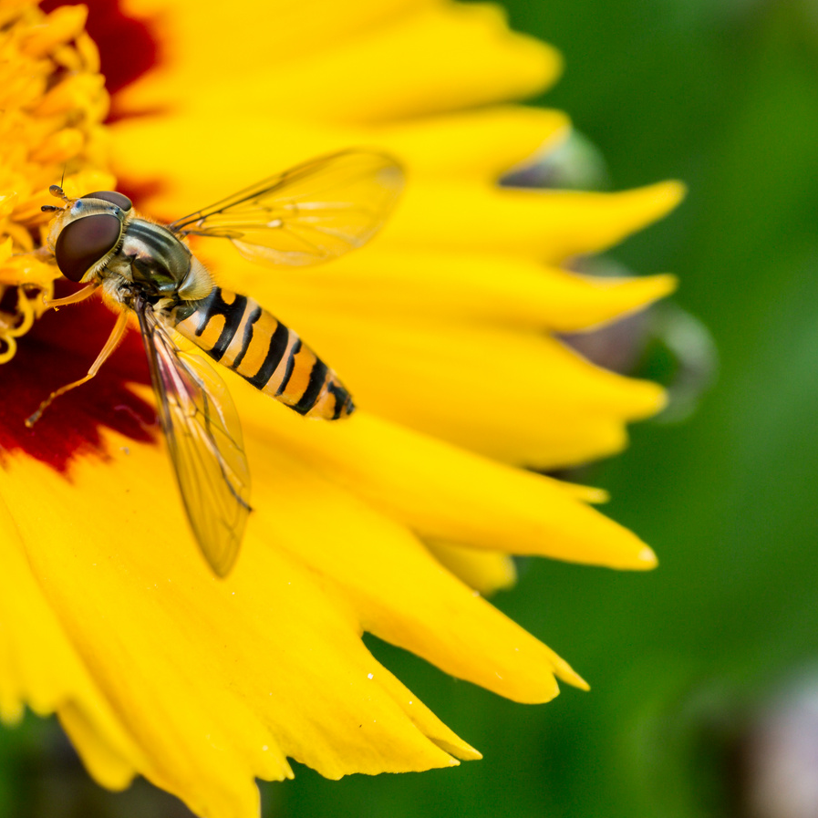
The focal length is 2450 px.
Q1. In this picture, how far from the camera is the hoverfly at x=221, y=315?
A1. 6.6 cm.

